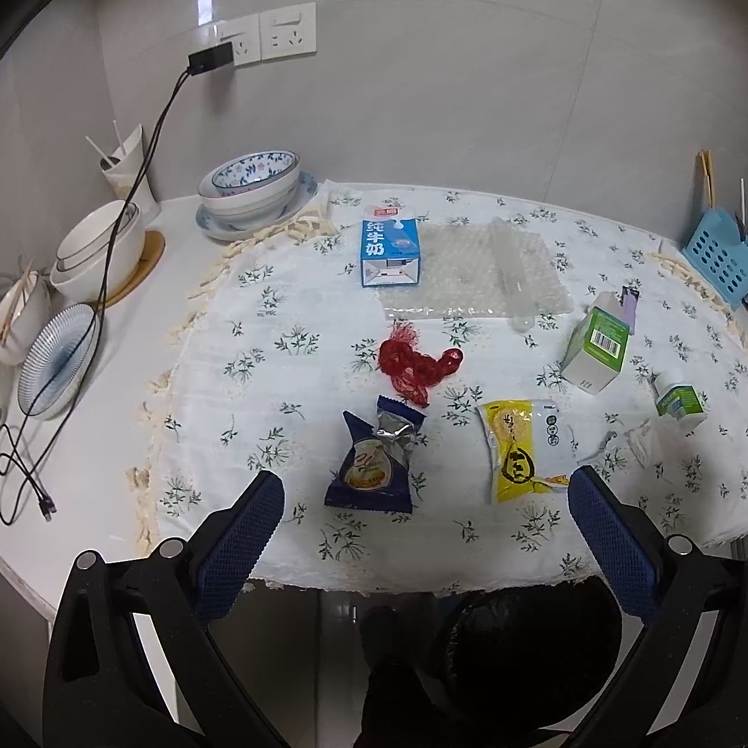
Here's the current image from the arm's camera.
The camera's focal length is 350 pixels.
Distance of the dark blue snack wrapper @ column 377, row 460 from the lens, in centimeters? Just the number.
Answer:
27.2
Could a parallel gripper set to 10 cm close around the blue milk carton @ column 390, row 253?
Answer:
yes
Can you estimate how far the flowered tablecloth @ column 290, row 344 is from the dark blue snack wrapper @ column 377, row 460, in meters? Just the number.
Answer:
0.156
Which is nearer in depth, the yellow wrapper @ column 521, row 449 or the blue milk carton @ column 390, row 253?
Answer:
yellow wrapper
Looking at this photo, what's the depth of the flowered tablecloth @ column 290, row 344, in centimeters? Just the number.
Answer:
34.1
